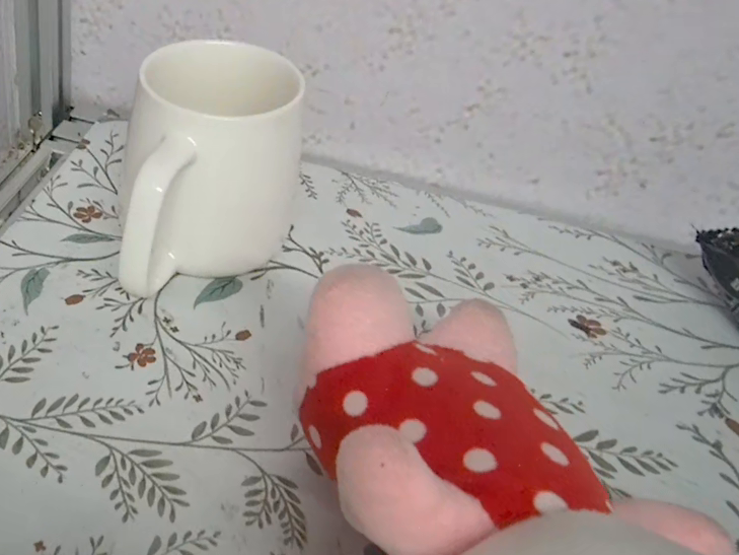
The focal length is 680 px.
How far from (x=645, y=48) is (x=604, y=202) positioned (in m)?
0.090

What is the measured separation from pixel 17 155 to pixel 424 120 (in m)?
0.275

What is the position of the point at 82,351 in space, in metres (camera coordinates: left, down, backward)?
(0.127, 0.033, -0.289)

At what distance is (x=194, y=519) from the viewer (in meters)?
0.248

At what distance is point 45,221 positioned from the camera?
346 mm

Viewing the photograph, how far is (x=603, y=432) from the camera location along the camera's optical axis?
341 mm

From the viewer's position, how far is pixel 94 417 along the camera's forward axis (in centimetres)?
26.6

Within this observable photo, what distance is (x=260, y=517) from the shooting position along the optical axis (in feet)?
0.849

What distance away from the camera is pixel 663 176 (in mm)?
488

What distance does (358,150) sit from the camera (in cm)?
49.1

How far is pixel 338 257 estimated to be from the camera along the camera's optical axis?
0.388m

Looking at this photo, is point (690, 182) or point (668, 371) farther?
point (690, 182)

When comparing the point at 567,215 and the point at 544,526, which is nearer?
the point at 544,526

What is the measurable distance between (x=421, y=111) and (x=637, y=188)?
0.429 feet

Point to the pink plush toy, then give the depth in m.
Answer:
(445,446), 0.225 m

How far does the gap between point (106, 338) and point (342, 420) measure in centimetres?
12.5

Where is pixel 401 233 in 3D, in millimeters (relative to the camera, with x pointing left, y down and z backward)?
(-13, -23, -416)

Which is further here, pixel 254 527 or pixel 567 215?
pixel 567 215
